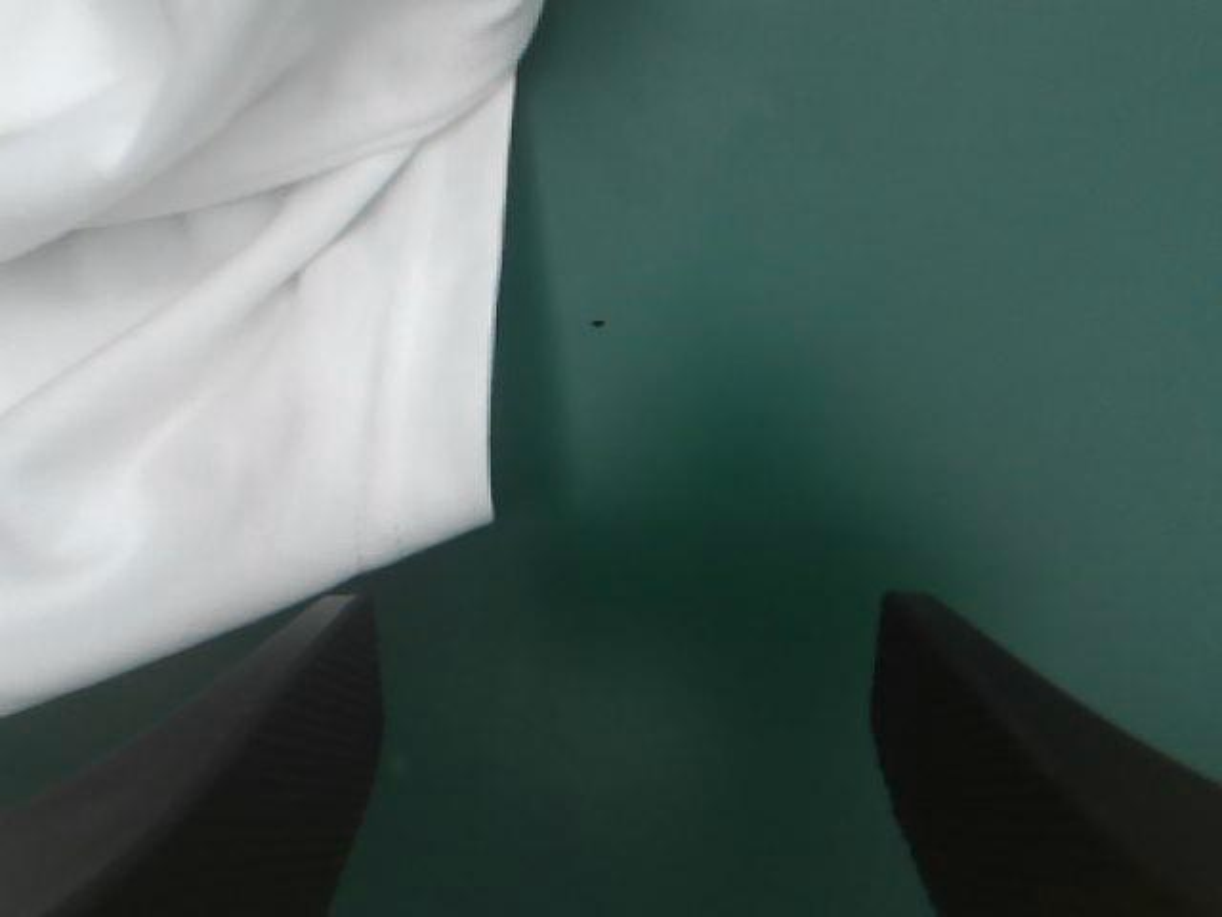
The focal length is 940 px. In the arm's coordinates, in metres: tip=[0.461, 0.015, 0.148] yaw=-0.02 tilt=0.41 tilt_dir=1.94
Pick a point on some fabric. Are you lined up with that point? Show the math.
Fabric: pixel (252, 191)
Spot straight below the gripper: (666, 585)
Error right in the picture ≈ -0.082 m
Error up in the picture ≈ 0.075 m
Picture right, in the arm's axes = (cos(yaw), sin(yaw)) = (cos(-0.02), sin(-0.02)) = (1.000, -0.020)
Picture up, in the arm's axes = (-sin(yaw), cos(yaw)) = (0.020, 1.000)
Move = error right × picture right + error up × picture up = -0.082 × (1.000, -0.020) + 0.075 × (0.020, 1.000) = (-0.081, 0.077) m
Goal = tip + move = (0.461, 0.015) + (-0.081, 0.077) = (0.380, 0.092) m
Distance to move = √((-0.081)² + 0.077²) = 0.112 m
Lined up (within 0.02 m)? 0.112 ≥ 0.02, so no
